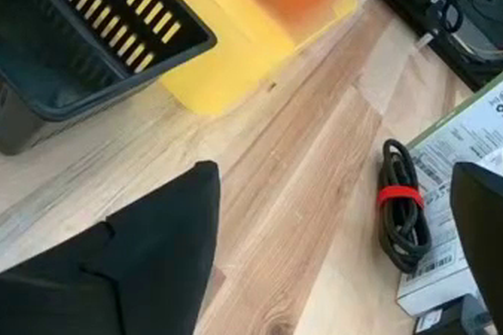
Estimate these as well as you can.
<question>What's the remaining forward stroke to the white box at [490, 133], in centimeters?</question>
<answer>The along-axis distance from the fingertips to the white box at [490, 133] works out to 25.4 centimeters.</answer>
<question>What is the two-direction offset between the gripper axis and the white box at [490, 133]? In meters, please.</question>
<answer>The in-plane displacement from the gripper axis to the white box at [490, 133] amounts to 0.142 meters right and 0.098 meters down.</answer>
